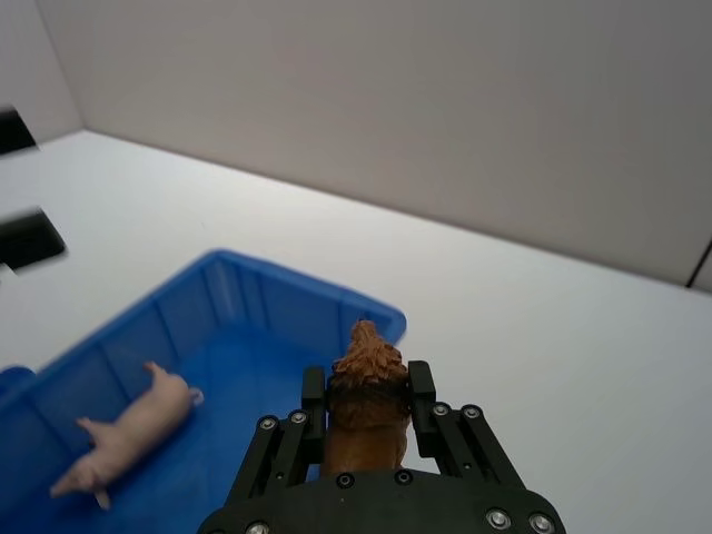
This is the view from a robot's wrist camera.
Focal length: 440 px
| the spot at pixel x=320, y=511 depth value | 0.105 m |
| the spot at pixel x=158, y=106 z-depth | 0.663 m |
| camera depth of the spot at pixel x=583, y=474 | 0.274 m |
| the spot at pixel x=229, y=35 distance from viewpoint | 0.527 m |
| 3D dist the spot at pixel x=206, y=457 to the spot at pixel x=229, y=35 | 0.477 m |
| the spot at pixel x=199, y=471 depth value | 0.278 m |
| measured depth of the spot at pixel x=206, y=457 | 0.285 m |
| the spot at pixel x=220, y=20 depth value | 0.522 m |
